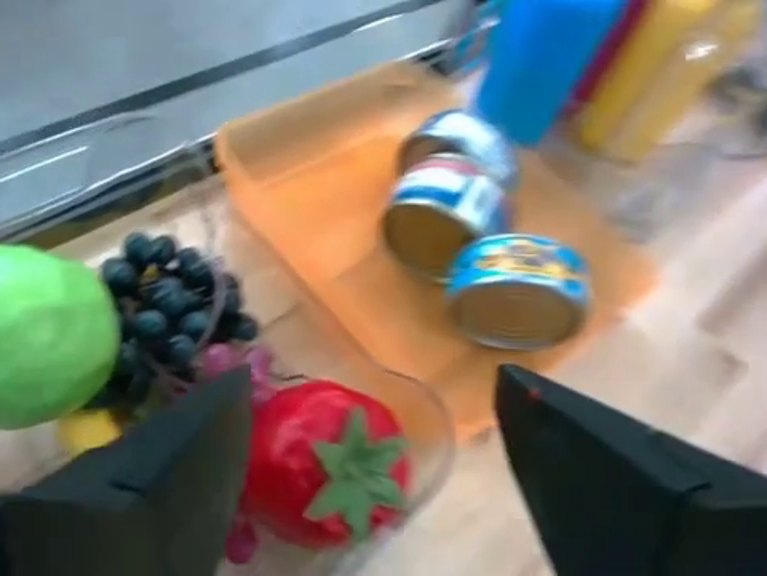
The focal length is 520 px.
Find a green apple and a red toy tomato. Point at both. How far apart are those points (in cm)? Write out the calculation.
Green apple: pixel (19, 304), depth ≈ 20.3 cm
Red toy tomato: pixel (329, 458), depth ≈ 18.8 cm
Difference across the image ≈ 13.4 cm
Depth difference = 20.3 − 18.8 = 1.5 cm
Distance = √(difference across the image² + depth difference²) = √(13.4² + 1.5²) = 13.5 cm
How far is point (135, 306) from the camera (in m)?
0.27
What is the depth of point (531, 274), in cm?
29.1
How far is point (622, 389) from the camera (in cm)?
35.3
